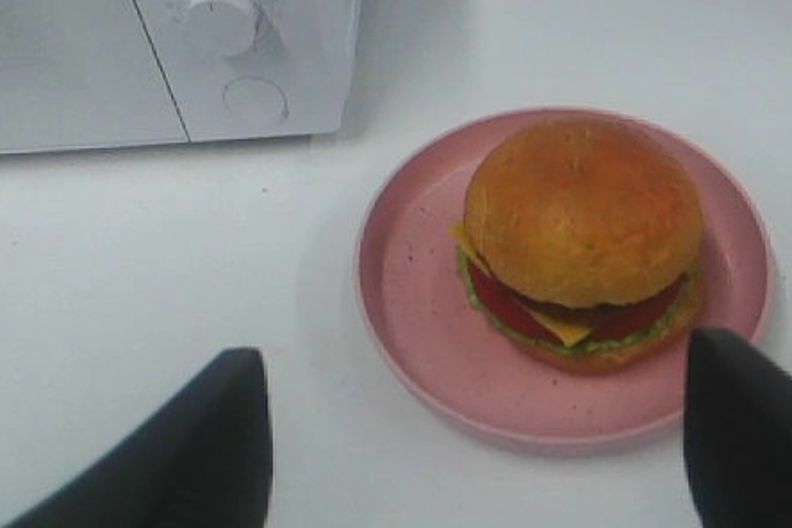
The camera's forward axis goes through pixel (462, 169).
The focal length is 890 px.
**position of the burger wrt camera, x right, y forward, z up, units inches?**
(1.8, 14.1, -1.1)

